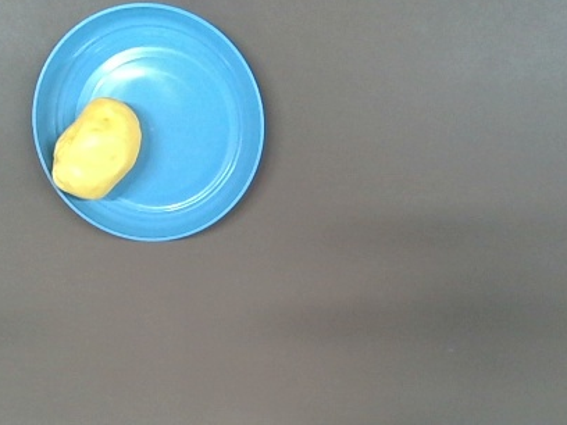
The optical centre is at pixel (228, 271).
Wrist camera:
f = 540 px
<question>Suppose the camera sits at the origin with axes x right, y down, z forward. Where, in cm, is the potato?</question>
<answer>(-10.9, -10.0, 44.4)</answer>
